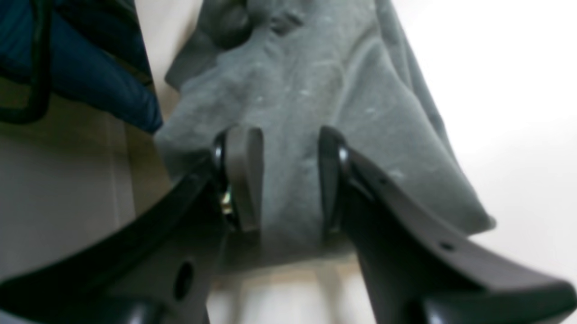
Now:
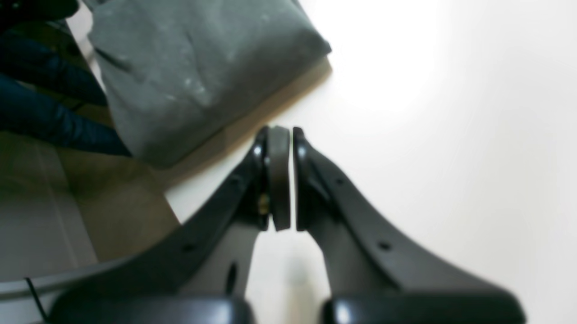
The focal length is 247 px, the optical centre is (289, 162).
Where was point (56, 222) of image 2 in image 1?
[110, 186]
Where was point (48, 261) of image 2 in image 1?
[96, 221]
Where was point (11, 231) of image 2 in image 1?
[72, 187]
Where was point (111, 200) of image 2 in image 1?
[159, 176]
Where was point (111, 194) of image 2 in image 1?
[160, 171]
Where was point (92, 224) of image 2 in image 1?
[139, 194]
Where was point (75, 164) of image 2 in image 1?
[136, 135]
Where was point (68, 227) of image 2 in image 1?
[118, 193]
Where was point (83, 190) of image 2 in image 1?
[138, 161]
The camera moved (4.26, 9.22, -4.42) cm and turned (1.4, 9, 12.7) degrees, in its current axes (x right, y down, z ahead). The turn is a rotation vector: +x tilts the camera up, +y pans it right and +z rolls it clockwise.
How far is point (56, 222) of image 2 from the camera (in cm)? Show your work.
Match in image 1: (110, 186)
Lens distortion: small
With the camera's turn undone = (110, 186) rotated by (-1.4, -9, -12.7) degrees = (54, 245)
Parallax in y = 245 − 222 = 23 px
Pixels from centre = 245 − 162 = 83 px
Depth = (focal length × move down − pixels from centre × move ahead) ÷ parallax = (247 × 9.22 − 83 × (-4.42)) ÷ 23 = (2277.34 − (-366.86)) ÷ 23 = 2644.2 ÷ 23 = 115.0 cm
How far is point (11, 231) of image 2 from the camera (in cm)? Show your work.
Match in image 1: (72, 187)
Lens distortion: too large to triangulate
Depth ≈ 100.0 cm
